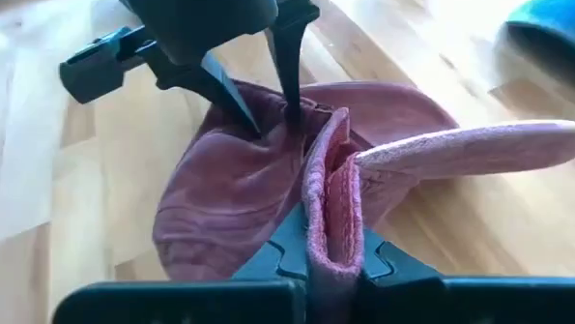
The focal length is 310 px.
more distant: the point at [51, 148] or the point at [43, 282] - the point at [51, 148]
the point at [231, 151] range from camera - 21.5 centimeters
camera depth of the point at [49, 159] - 26.2 centimeters
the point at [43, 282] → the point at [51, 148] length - 11.8 centimeters
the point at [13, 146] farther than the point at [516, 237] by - 8.8 centimeters
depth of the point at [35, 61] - 34.0 centimeters
